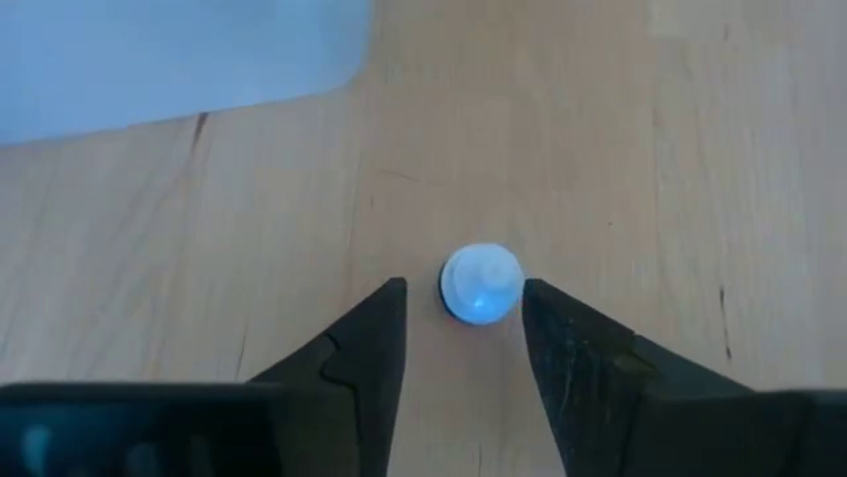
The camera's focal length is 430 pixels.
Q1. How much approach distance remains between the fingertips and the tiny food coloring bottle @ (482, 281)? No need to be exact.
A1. About 7 mm.

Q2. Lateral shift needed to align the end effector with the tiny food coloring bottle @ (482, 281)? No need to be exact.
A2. Right: 6 mm.

